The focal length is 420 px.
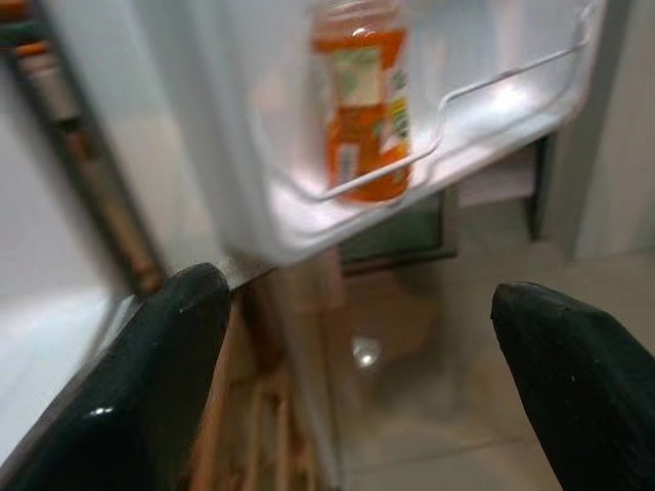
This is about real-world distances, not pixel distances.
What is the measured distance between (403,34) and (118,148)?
0.597ft

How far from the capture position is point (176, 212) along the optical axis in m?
0.28

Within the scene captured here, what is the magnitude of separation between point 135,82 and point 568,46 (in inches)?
13.89

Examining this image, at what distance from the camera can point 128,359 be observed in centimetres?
6.3

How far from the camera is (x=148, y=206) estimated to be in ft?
0.91

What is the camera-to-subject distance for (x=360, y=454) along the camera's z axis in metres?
0.84

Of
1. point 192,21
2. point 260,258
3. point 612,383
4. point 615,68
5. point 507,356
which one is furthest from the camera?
point 615,68

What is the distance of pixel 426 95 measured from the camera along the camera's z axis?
1.120ft

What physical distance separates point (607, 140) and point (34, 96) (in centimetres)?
113.1

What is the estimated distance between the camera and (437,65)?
34.0cm

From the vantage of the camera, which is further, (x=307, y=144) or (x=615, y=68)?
(x=615, y=68)

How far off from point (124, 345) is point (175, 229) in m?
0.23

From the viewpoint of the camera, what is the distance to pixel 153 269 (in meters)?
0.30

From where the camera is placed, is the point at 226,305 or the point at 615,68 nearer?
the point at 226,305

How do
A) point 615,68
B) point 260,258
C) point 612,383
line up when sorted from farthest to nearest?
point 615,68
point 260,258
point 612,383

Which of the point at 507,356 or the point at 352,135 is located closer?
the point at 507,356

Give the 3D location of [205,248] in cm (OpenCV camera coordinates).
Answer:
(-8.8, 0.2, 29.2)

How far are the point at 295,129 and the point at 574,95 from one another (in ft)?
0.85

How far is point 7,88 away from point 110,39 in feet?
0.22

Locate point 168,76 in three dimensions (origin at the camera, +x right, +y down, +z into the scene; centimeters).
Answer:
(-8.6, -9.0, 22.0)

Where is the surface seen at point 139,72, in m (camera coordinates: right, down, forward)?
(-0.103, -0.093, 0.222)

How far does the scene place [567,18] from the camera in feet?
1.16

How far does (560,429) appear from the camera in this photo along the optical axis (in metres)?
0.07
